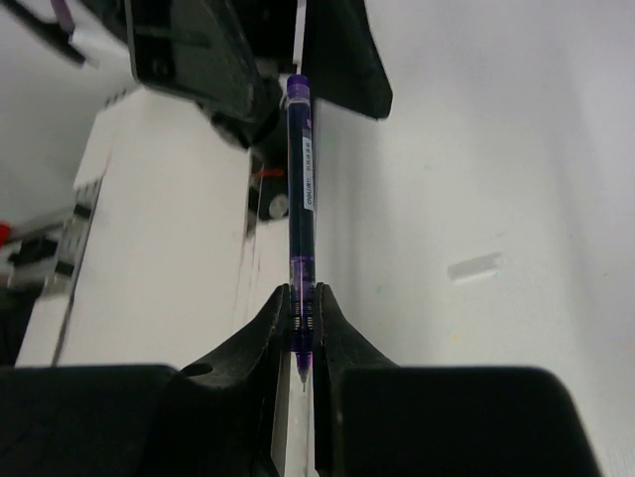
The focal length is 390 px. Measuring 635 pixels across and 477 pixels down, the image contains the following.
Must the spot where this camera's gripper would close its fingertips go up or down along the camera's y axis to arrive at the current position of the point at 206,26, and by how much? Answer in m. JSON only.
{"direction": "up", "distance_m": 0.098}

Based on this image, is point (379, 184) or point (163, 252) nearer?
point (379, 184)

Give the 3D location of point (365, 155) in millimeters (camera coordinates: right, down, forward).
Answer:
(53, -98, 450)

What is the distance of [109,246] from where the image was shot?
67.5cm

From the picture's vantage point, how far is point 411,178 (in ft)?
1.33

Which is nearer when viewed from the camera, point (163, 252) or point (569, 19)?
point (569, 19)

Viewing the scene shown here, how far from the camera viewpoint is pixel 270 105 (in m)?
0.41

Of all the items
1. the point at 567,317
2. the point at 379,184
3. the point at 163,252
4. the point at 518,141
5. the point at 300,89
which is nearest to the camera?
the point at 300,89

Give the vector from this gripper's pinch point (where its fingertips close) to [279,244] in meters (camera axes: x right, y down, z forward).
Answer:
(-0.042, -0.015, 0.316)

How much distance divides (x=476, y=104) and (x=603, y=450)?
0.31 m

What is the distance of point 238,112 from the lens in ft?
0.47

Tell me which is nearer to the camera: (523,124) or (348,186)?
(523,124)

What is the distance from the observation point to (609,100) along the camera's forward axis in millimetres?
331

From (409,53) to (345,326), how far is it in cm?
46.0

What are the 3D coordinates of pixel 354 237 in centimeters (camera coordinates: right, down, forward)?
(3.7, -0.5, 41.6)

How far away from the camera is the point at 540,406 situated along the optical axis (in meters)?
0.03

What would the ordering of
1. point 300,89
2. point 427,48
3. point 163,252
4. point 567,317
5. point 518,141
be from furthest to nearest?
point 163,252 > point 427,48 > point 518,141 > point 567,317 > point 300,89

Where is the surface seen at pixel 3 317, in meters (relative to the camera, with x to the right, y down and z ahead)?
(-0.756, 0.182, 0.928)

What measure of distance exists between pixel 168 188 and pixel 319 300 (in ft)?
1.93

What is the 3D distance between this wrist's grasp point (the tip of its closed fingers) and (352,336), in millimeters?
58

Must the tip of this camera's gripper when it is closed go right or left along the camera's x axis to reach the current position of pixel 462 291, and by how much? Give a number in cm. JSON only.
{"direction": "right", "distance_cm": 12.8}

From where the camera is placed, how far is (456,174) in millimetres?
381

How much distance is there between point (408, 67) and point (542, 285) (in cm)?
29.8

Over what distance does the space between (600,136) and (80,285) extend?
0.76 metres

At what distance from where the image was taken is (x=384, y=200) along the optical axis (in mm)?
413

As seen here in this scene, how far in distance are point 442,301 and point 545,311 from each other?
79 mm

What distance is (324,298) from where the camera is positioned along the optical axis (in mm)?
127
